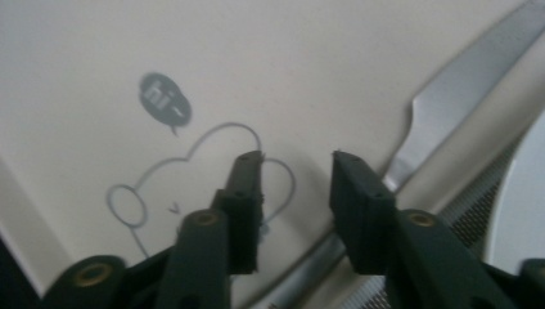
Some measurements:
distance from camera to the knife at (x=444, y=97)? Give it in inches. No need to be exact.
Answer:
5
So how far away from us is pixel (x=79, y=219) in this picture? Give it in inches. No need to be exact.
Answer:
5
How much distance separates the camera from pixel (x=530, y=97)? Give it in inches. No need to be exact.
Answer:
5
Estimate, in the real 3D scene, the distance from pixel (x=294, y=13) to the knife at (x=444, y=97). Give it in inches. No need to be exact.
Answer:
3
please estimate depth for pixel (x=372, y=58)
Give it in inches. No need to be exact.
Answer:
5
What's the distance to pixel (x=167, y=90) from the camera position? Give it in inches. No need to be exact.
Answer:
5
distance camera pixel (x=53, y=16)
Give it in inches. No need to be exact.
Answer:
6
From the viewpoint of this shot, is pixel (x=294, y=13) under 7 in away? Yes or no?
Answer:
Yes.
